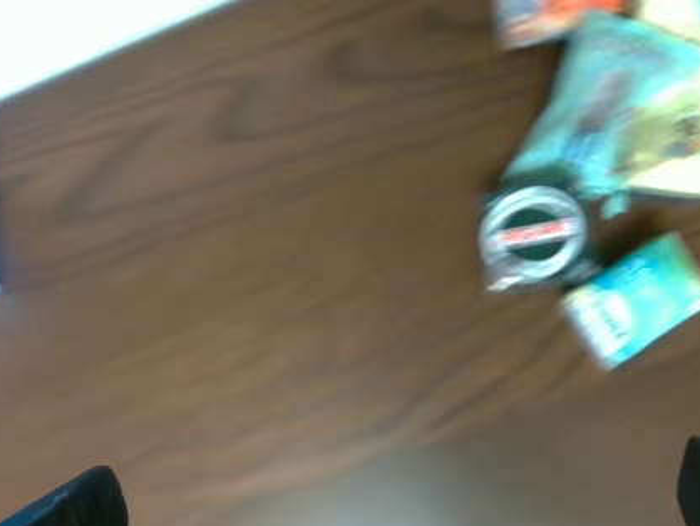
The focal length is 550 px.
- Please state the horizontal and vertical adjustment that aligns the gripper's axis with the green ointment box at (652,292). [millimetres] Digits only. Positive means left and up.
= [-161, -62]
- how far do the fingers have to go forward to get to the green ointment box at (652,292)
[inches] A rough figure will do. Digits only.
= 9
